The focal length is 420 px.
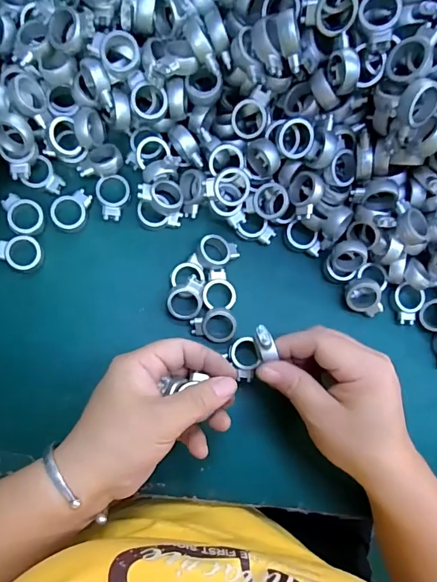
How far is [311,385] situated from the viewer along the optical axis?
265 mm

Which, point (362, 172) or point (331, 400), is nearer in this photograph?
point (331, 400)

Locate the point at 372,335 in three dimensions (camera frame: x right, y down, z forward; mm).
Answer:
(128, 40, 356)

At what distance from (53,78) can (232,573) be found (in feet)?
1.116

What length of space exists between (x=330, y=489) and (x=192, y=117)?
307 millimetres

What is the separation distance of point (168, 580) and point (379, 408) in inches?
5.99

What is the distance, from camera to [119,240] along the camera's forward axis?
0.332 meters

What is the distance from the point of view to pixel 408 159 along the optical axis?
12.48 inches

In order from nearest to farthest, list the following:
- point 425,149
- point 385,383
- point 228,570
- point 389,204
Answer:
1. point 228,570
2. point 385,383
3. point 425,149
4. point 389,204

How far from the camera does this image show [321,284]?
13.76 inches

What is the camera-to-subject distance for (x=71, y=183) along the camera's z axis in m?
0.332

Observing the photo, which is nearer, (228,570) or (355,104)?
(228,570)

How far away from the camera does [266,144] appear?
32.2cm

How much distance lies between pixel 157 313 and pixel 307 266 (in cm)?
12.6

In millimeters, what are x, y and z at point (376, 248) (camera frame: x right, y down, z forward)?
(122, -29, 340)

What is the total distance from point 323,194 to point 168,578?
276mm

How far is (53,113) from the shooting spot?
1.059 feet

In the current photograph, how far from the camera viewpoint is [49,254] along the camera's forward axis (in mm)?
321

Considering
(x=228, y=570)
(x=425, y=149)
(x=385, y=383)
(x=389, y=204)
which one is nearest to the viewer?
(x=228, y=570)

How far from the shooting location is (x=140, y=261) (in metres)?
0.332

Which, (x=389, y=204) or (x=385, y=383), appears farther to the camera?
(x=389, y=204)

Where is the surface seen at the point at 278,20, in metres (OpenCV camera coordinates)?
(0.036, -0.164, 0.292)

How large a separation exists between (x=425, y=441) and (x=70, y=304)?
0.316m
